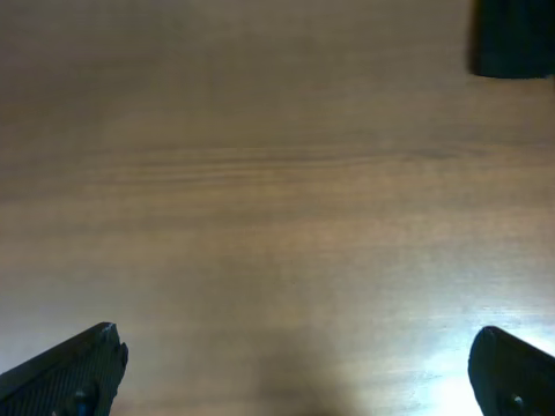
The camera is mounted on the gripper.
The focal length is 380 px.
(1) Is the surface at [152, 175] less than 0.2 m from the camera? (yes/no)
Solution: No
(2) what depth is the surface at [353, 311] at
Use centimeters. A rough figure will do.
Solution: About 43 cm from the camera.
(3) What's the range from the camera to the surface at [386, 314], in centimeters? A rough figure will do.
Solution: 42 cm, roughly.
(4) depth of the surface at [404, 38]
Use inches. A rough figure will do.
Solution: Approximately 18 in.
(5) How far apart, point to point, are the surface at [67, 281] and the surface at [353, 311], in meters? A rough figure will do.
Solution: Just about 0.34 m.
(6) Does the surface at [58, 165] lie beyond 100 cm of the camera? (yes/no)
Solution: No
